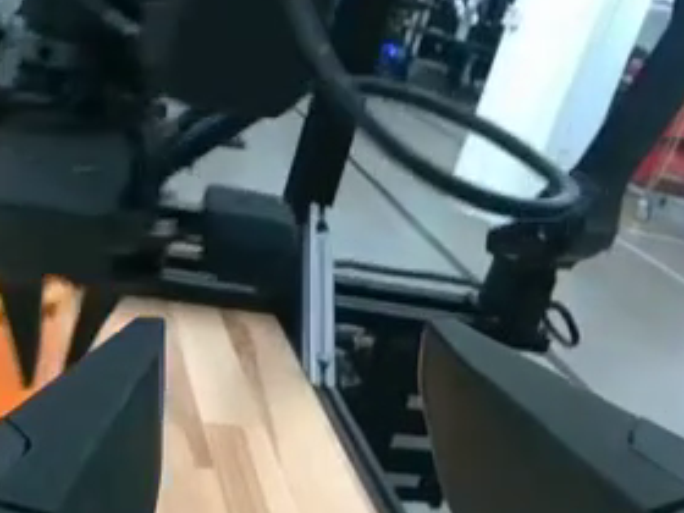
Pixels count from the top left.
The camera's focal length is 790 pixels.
(1) How far off is the surface at x=465, y=365 from whoever took this picture?
Solution: approx. 93 mm
(2) How far off is the surface at x=316, y=489 from whoever took this picture?
Solution: approx. 491 mm
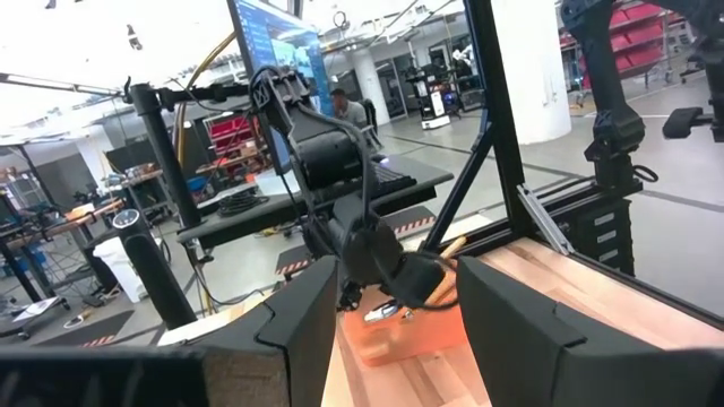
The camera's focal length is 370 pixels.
(3) How far off is the surface at x=459, y=61 from whoever took this picture?
Solution: approx. 5405 mm
(4) How far off is the surface at x=346, y=209 from whoever took this picture?
Solution: approx. 370 mm
